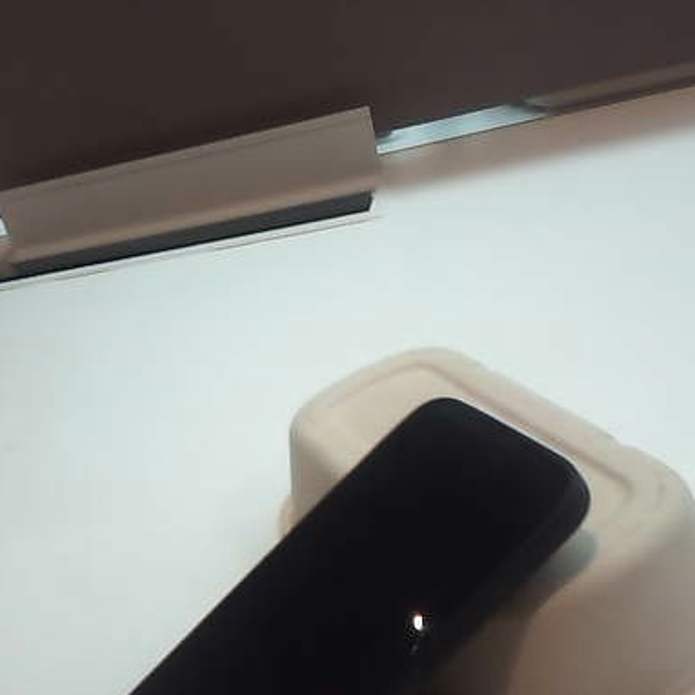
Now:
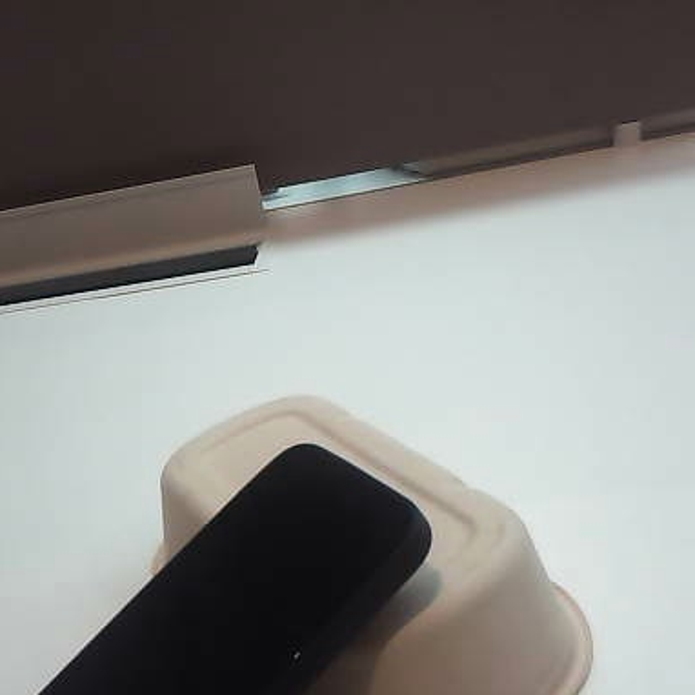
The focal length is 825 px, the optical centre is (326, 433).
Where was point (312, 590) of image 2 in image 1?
[458, 552]
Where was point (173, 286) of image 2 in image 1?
[288, 236]
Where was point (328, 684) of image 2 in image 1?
[473, 649]
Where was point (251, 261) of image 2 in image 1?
[366, 207]
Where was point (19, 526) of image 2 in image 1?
[147, 478]
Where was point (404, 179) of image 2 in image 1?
[526, 115]
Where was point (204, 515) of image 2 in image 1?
[336, 472]
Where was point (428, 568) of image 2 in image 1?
[582, 532]
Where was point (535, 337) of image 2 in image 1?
[679, 282]
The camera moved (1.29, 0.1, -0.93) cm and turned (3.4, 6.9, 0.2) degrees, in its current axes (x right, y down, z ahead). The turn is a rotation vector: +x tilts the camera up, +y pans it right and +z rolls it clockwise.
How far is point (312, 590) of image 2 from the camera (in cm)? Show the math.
Match in image 1: (458, 552)
Lens distortion: small
With the camera's turn undone = (458, 552) rotated by (-3.4, -6.9, -0.2) degrees = (359, 600)
Disparity in x = 359 - 312 = 47 px
Pixels from centre = 359 - 326 = 33 px
Depth = (focal length * move right - pixels from centre * move ahead) / disparity = (825 * 1.29 - 33 * (-0.93)) / 47 = (1064.25 - (-30.69)) / 47 = 1094.94 / 47 = 23.3 cm
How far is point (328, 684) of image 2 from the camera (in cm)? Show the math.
Match in image 1: (473, 649)
Lens distortion: small
With the camera's turn undone = (473, 649) rotated by (-3.4, -6.9, -0.2) degrees = (375, 698)
Disparity in x = 375 - 328 = 47 px
Pixels from centre = 375 - 326 = 49 px
Depth = (focal length * move right - pixels from centre * move ahead) / disparity = (825 * 1.29 - 49 * (-0.93)) / 47 = (1064.25 - (-45.57)) / 47 = 1109.82 / 47 = 23.6 cm
